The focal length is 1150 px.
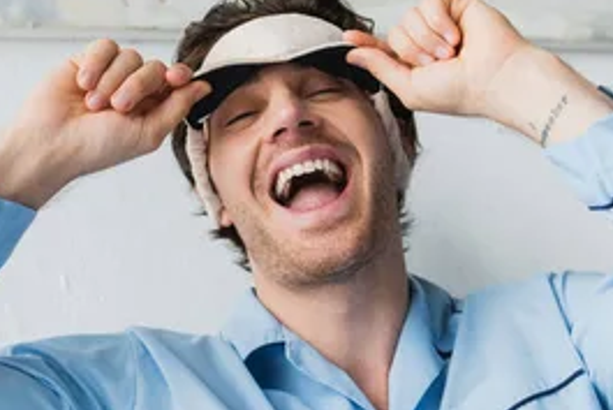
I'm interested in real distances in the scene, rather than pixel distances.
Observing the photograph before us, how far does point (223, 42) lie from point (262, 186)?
0.14 m

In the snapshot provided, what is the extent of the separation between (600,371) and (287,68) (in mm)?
392

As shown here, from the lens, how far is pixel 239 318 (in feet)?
3.50

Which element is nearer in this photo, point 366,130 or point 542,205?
point 366,130

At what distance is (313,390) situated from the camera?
1.01 m

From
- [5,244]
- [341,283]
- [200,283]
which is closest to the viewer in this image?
[5,244]

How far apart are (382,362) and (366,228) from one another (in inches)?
5.0

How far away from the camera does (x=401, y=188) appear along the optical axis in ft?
3.87

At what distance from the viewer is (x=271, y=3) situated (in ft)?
3.86

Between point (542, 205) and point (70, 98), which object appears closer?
point (70, 98)

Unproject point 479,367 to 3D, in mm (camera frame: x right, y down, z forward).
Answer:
(150, 140, 991)

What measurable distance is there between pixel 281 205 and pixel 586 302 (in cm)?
29

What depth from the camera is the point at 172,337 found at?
1051mm

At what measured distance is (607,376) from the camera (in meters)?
0.97

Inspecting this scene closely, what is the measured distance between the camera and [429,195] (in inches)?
51.6

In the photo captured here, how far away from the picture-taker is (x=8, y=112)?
1236mm

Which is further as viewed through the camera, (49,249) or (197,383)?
(49,249)

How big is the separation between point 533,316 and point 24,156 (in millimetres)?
458

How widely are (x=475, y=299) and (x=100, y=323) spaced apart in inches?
15.2

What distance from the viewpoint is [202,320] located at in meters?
1.22

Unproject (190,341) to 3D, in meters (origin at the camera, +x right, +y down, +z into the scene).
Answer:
(-0.10, 0.12, 1.04)

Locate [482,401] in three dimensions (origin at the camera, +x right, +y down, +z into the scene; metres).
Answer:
(0.15, 0.17, 0.96)

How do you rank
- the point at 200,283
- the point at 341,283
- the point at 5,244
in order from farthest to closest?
the point at 200,283
the point at 341,283
the point at 5,244
